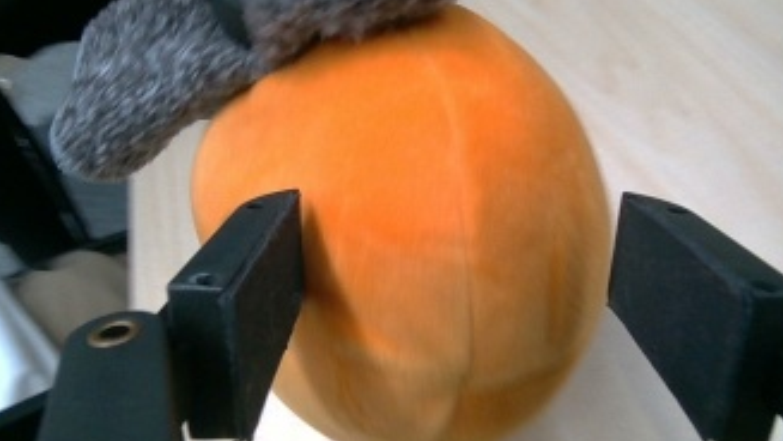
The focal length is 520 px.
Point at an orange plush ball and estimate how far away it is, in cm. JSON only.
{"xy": [415, 123], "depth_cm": 11.4}
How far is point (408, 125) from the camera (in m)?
0.11
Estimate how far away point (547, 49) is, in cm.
27.8
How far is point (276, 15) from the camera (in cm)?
12.3
